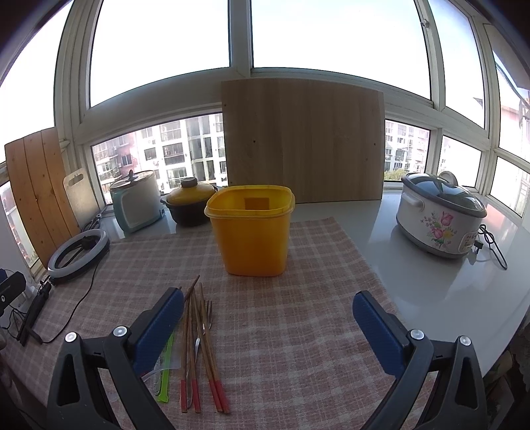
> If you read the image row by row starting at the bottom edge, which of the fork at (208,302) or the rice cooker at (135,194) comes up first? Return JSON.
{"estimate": "the fork"}
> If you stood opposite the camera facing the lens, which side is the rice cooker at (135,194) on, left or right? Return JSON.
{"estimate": "right"}
